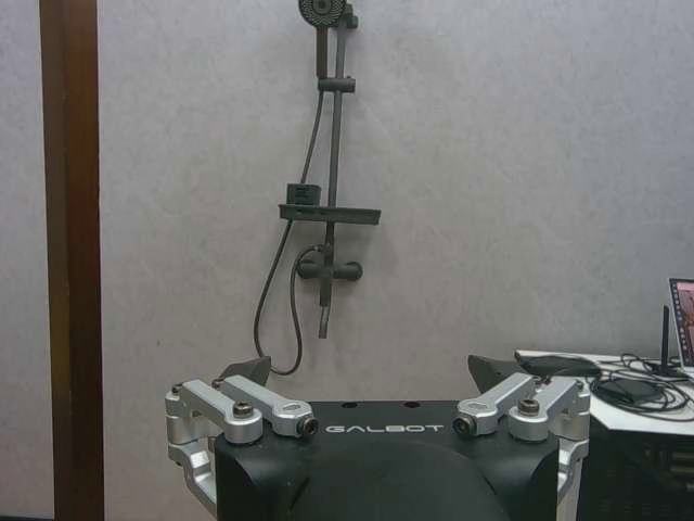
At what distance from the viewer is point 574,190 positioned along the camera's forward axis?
123.8cm

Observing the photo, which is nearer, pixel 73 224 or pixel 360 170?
pixel 73 224

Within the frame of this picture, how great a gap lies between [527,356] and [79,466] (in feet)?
3.270

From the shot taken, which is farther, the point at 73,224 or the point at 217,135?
the point at 217,135

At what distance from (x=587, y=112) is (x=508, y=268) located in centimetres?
49.9

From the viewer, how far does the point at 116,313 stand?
131.8cm

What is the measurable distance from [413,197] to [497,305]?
41.0cm

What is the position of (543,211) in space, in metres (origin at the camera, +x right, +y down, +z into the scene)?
(0.573, -0.163, 1.247)

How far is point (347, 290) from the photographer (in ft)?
4.226

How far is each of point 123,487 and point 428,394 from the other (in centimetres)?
103.0

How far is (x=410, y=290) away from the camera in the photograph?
1282mm

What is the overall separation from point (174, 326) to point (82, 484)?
87.6cm

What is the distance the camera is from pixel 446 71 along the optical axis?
1.220 metres

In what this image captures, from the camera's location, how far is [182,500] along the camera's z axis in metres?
1.368

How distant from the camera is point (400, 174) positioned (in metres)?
1.252

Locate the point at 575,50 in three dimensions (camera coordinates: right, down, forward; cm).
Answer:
(64.4, -61.4, 120.2)

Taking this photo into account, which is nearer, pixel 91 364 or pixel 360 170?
pixel 91 364

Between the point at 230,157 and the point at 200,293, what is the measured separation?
420 millimetres

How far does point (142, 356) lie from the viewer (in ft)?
4.356

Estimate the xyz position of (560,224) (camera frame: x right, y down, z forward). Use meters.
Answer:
(0.621, -0.125, 1.248)

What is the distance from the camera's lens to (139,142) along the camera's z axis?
4.166ft
